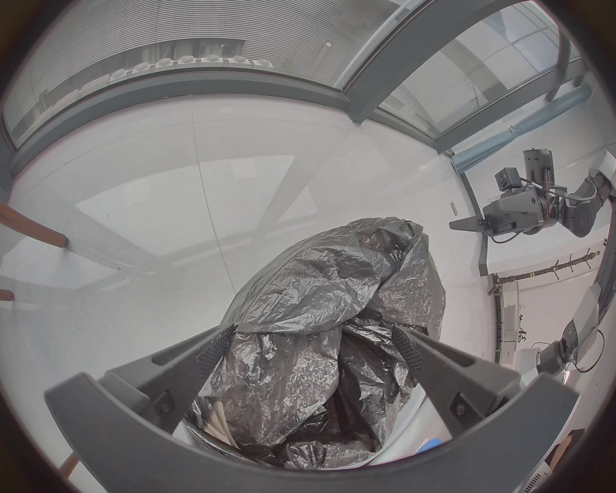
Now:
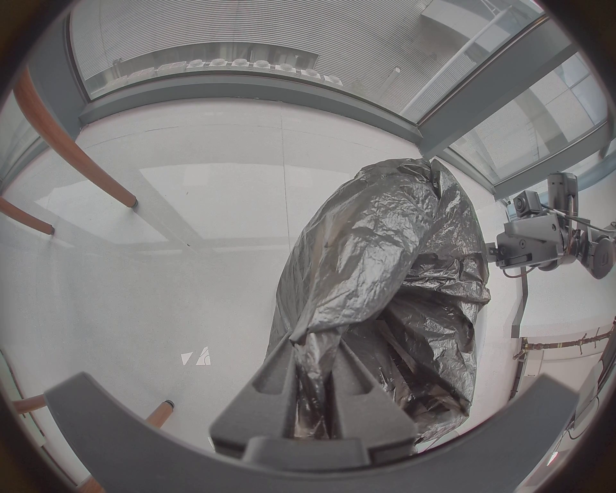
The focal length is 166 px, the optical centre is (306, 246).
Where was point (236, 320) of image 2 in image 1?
[188, 336]
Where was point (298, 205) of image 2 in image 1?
[221, 200]
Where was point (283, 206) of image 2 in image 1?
[205, 206]
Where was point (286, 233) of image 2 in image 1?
[214, 233]
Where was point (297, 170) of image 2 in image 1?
[214, 164]
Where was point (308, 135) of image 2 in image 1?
[222, 125]
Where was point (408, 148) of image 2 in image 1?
[336, 115]
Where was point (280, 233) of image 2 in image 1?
[207, 235]
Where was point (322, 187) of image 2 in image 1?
[245, 175]
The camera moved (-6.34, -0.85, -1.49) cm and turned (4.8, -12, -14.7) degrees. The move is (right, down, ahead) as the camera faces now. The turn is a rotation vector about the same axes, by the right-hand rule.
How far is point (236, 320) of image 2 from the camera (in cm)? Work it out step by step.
Same point in image 1: (188, 336)
Lens distortion: too large to triangulate
Estimated depth: about 27.5 cm
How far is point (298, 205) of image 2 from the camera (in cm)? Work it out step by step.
Same point in image 1: (221, 200)
Lens distortion: too large to triangulate
Estimated depth: about 36.6 cm
